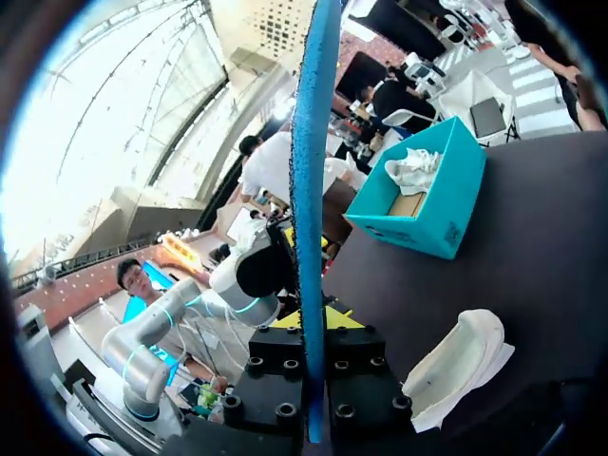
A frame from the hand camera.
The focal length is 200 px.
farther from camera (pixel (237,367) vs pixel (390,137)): pixel (390,137)
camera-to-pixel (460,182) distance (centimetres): 32.4
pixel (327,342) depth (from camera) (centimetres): 7.2
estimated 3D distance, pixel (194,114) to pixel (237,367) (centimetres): 592.6
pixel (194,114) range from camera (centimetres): 401.1
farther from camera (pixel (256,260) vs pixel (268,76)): pixel (268,76)
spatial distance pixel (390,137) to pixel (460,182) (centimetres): 396.9
